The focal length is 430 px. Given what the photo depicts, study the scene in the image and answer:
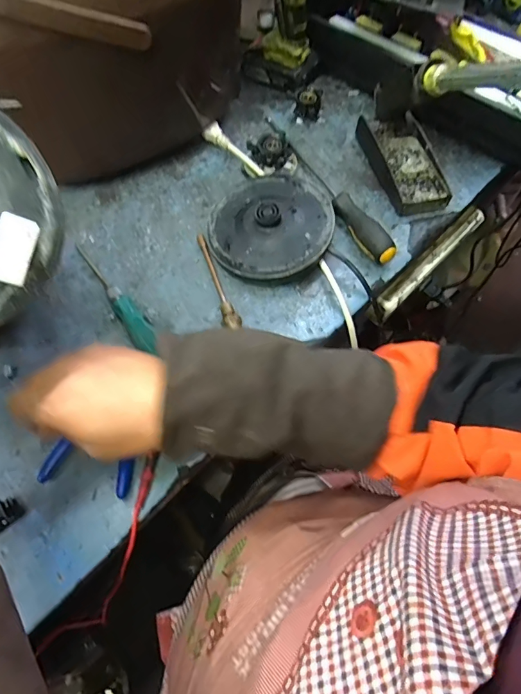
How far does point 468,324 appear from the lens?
150.1 cm

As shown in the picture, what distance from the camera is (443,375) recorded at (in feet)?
1.182

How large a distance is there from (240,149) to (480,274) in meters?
1.001

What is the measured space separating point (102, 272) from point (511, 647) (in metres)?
0.483

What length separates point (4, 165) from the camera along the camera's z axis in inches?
10.26

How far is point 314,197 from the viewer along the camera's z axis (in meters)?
0.511

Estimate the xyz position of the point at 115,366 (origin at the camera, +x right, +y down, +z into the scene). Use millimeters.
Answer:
(-107, 14, 319)

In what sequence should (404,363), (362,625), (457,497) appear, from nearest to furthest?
(362,625)
(457,497)
(404,363)

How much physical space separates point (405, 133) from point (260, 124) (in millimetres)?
206

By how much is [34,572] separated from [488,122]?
0.734 m

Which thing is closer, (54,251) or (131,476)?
(54,251)

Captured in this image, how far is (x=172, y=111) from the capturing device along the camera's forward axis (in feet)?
1.890

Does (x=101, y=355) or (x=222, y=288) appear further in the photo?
(x=222, y=288)

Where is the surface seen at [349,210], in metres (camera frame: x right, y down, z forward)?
(0.108, -0.166, 0.524)

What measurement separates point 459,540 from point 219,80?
60.2 centimetres

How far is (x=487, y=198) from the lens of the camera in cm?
125.1

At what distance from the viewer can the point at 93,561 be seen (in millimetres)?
363

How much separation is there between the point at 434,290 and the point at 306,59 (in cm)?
40.3

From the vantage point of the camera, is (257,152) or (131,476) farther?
(257,152)

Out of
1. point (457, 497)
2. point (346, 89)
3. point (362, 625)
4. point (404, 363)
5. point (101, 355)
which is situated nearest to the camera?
point (362, 625)

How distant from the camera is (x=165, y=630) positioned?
43.6 cm

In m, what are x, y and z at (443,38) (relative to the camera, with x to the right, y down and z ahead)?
(0.265, -0.447, 0.626)

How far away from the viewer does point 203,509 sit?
1014 millimetres
